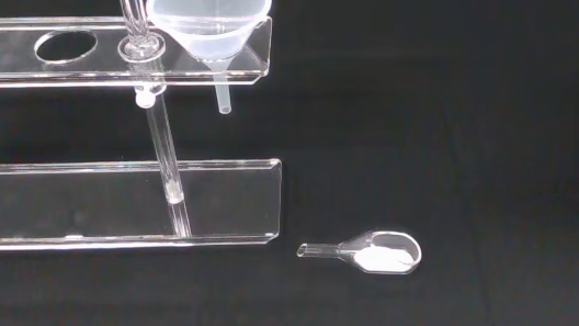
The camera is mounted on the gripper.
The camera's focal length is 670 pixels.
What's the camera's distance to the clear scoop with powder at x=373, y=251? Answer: Somewhere near 58.5 centimetres.
